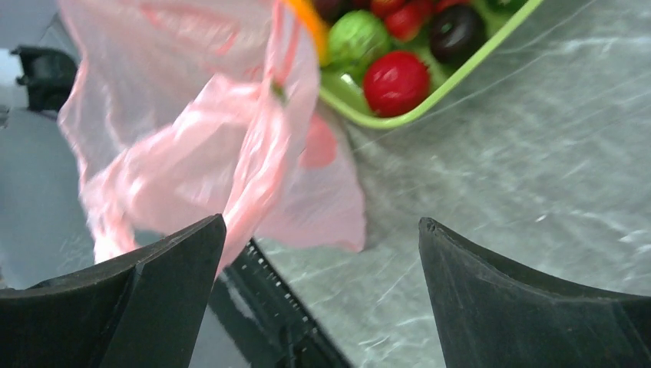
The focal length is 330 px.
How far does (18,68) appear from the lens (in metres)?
0.44

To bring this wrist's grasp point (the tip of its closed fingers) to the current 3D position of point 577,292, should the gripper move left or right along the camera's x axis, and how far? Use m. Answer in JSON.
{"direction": "right", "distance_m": 0.055}

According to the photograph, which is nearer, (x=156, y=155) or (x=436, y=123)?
(x=156, y=155)

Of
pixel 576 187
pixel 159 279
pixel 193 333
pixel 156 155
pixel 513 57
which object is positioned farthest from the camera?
pixel 513 57

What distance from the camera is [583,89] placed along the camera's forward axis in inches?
13.55

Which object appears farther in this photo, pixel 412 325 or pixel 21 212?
pixel 21 212

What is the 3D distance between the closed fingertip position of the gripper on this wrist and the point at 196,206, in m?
0.09

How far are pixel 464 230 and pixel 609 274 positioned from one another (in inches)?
5.46

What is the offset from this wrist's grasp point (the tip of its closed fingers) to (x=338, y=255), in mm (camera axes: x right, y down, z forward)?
(14, 76, 281)

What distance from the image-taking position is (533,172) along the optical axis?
356mm

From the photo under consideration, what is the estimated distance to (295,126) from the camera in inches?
7.16

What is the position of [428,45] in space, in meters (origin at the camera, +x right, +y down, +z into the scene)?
(0.115, -0.162, 0.393)

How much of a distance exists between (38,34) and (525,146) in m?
0.93

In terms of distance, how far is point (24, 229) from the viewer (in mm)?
675

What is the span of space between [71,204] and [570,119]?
801mm

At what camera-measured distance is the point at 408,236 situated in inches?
15.72

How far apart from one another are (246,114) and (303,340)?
0.35 metres

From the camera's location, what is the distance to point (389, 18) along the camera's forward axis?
1.211 ft

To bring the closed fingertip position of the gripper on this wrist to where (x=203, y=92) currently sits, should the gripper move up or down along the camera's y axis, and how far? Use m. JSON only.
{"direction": "up", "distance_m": 0.068}

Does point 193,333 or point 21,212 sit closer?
point 193,333

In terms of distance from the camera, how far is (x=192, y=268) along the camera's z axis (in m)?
0.12

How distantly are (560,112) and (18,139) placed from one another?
973 mm

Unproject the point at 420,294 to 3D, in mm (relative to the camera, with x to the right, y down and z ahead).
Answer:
(104, 132, 390)

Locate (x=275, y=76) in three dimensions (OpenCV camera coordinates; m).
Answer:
(-0.029, -0.056, 0.175)

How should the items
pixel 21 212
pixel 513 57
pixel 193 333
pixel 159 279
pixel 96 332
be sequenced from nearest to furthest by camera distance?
pixel 96 332, pixel 159 279, pixel 193 333, pixel 513 57, pixel 21 212

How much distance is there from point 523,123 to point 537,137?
21 mm

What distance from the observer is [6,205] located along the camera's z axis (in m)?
0.70
